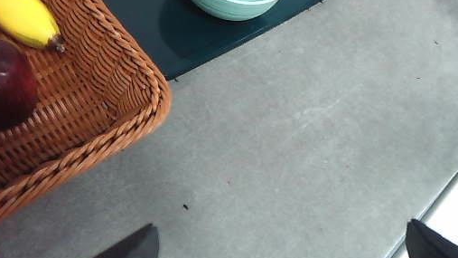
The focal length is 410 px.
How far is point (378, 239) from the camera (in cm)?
39.4
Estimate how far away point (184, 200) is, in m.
0.346
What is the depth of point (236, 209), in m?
0.358
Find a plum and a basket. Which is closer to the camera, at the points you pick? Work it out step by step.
Plum: at (8, 85), depth ≈ 27.3 cm
Basket: at (88, 98), depth ≈ 34.4 cm
Comparison: 27.3 < 34.4
Closer: plum
